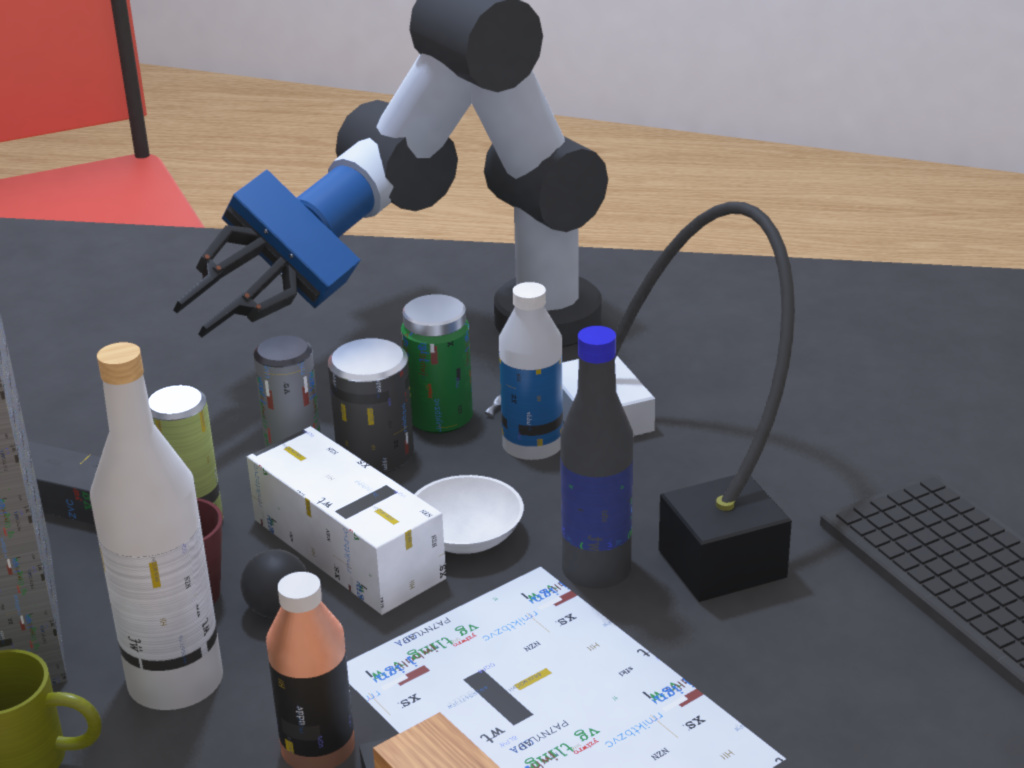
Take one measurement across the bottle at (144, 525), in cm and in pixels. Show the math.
Physical size ≈ 7.4 cm
Edges: (97, 533), (199, 517)
Size in the image = √((199 - 97)² + (533 - 517)²) = 103 px
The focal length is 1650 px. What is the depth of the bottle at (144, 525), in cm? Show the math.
Distance = focal length · physical size / size in the image = 1650 · 7.4 / 103 = 118.5 cm
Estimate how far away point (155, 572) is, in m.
1.220
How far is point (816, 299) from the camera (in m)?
1.826
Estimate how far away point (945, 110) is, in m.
4.024
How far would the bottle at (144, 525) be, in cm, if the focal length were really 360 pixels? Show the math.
Distance = focal length · physical size / size in the image = 360 · 7.4 / 103 = 25.9 cm
